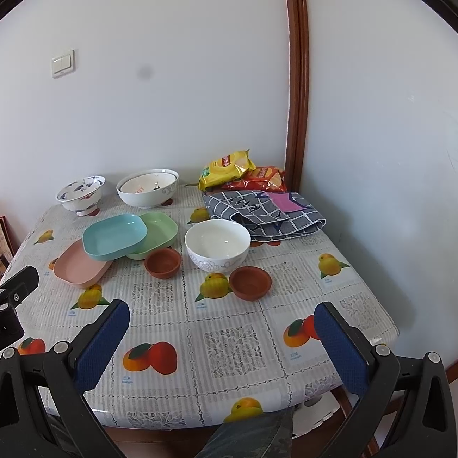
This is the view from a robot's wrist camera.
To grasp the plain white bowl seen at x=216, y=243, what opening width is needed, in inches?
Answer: The plain white bowl seen at x=216, y=243: about 4.6in.
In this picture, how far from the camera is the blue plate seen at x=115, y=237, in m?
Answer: The blue plate seen at x=115, y=237 sits about 0.448m away.
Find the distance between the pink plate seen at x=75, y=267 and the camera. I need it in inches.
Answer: The depth is 16.0in.
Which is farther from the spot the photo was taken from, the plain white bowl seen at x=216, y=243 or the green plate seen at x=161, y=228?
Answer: The green plate is farther.
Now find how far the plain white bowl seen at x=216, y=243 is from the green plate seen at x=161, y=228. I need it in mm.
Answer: ~166mm
